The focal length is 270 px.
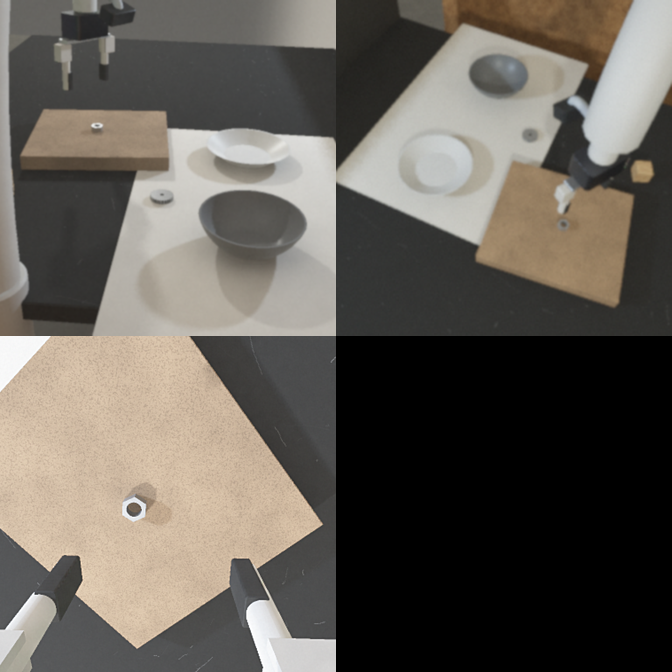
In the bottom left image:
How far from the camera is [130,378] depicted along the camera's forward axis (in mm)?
200

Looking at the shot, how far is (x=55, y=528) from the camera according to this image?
0.783ft

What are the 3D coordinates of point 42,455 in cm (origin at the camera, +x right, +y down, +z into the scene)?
(-10.3, -4.0, 21.7)

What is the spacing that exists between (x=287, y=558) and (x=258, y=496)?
0.310 ft

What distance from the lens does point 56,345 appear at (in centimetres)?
19.2

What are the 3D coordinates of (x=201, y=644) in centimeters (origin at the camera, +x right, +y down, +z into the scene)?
(4.0, 16.7, 32.0)

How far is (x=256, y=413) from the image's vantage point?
236 mm

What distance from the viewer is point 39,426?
0.690 ft

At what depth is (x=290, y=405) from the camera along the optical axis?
0.234 m

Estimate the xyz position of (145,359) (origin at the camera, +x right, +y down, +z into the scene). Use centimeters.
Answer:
(-1.7, -10.6, 19.6)

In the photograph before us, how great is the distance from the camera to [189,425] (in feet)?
0.693

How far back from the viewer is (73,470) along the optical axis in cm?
22.2

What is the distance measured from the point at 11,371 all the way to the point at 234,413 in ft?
0.615

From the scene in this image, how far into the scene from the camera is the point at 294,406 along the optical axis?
23.4cm
